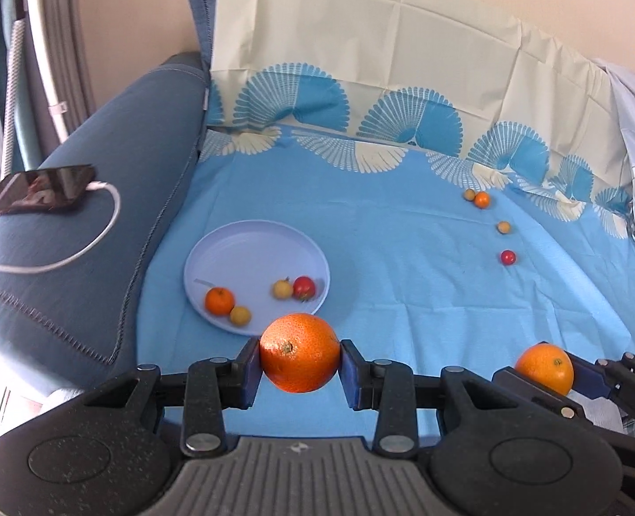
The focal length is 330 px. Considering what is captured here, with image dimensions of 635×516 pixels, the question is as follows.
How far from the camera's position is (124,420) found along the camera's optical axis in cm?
5.9

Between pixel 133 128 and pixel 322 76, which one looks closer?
pixel 133 128

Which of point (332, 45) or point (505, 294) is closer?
point (505, 294)

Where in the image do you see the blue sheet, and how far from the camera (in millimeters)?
(400,290), 488 millimeters

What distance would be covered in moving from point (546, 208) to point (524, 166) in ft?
0.439

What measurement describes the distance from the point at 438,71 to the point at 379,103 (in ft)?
0.560

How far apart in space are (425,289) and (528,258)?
0.287 m

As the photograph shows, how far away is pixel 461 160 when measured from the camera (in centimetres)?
75.8

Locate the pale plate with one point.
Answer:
[232, 246]

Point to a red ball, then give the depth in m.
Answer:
[508, 257], 0.556 m

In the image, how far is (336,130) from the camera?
0.732 m

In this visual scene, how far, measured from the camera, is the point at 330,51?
614 millimetres

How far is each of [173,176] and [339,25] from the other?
473 mm

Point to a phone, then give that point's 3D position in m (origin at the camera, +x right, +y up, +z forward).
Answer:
(42, 189), at (-0.322, 0.085, 0.280)

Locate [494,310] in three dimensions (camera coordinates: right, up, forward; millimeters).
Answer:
(293, -84, 485)

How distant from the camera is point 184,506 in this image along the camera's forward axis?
0.039 metres

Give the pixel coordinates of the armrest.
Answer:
(90,237)

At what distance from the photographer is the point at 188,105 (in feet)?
1.875

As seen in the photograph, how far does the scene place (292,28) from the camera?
580 millimetres

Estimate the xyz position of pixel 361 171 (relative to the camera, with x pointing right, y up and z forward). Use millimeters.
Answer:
(94, 183, 680)

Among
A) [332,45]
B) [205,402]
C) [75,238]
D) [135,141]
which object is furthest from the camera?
[332,45]

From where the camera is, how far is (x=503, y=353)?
43.1 centimetres
